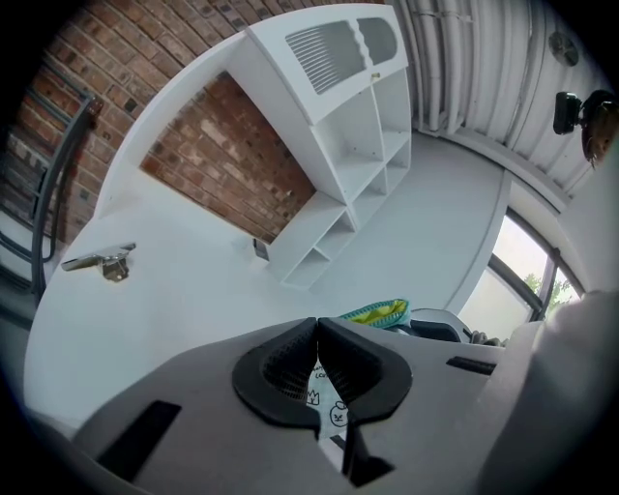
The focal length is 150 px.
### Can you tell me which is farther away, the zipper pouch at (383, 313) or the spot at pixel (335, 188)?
spot at pixel (335, 188)

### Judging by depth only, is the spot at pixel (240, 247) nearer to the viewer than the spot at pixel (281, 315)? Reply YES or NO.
NO.

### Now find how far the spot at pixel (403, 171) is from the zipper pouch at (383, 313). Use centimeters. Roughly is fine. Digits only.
118

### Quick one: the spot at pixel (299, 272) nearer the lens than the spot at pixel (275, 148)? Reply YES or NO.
NO.

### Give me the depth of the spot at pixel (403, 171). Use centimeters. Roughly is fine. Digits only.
92

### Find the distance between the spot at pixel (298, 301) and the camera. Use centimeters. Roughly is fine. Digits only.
69

